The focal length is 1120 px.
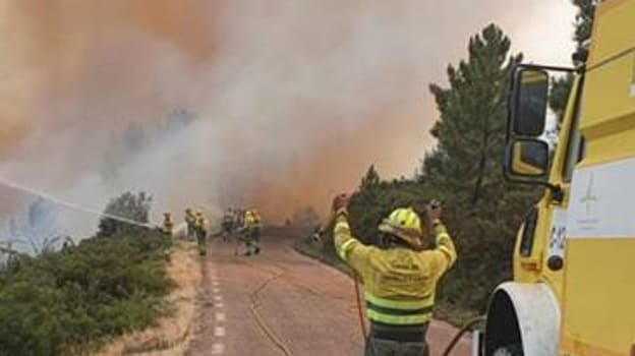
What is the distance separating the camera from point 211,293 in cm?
1955

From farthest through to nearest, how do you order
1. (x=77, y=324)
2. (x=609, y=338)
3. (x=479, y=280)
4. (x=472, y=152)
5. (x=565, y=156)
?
(x=472, y=152) > (x=479, y=280) > (x=77, y=324) > (x=565, y=156) > (x=609, y=338)

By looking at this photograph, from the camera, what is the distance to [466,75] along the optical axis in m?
27.4

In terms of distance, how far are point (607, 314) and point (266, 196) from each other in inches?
2409

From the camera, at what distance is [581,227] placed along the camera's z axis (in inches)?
167

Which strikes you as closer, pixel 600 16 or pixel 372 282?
pixel 600 16

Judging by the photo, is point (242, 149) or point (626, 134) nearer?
point (626, 134)

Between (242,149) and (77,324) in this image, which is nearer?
(77,324)

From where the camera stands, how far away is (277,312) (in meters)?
16.6

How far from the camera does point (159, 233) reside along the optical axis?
3744 centimetres

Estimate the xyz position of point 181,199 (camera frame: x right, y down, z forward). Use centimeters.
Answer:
(-783, 126, 6438)

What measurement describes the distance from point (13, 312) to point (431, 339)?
5.24 metres

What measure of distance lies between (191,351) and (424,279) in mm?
6575

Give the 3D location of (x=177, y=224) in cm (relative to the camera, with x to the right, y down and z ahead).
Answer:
(-665, 220, 5306)

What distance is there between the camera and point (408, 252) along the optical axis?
608 centimetres

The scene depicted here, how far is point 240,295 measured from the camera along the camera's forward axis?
19.1m

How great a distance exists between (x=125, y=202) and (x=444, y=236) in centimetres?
4974

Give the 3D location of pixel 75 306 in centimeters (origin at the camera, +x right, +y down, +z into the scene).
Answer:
(-366, 195, 1691)

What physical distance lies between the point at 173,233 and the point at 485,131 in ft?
57.2

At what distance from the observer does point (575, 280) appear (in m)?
4.28

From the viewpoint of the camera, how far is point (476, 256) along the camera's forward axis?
2039 centimetres

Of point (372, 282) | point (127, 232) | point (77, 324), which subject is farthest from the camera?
point (127, 232)

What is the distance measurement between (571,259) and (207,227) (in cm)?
3193
